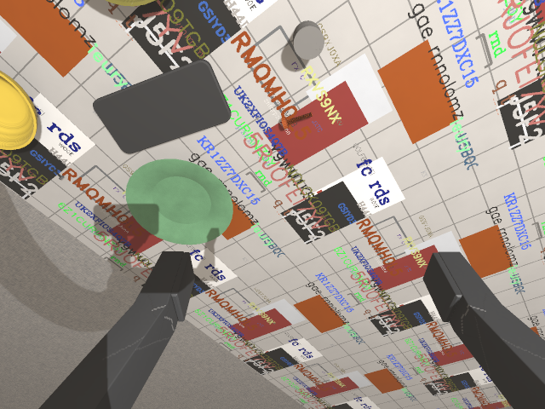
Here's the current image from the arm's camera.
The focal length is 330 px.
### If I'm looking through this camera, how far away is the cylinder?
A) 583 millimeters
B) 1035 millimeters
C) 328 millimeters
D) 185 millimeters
C

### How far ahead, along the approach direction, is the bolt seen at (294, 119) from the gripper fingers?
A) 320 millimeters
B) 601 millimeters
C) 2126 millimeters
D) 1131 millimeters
A

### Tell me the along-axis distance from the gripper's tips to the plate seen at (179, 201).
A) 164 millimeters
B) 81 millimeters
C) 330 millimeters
C

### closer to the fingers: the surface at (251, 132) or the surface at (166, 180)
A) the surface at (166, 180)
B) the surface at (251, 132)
B

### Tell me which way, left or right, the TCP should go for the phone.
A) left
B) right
A

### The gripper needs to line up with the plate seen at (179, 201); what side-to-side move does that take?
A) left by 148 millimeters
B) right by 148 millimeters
A

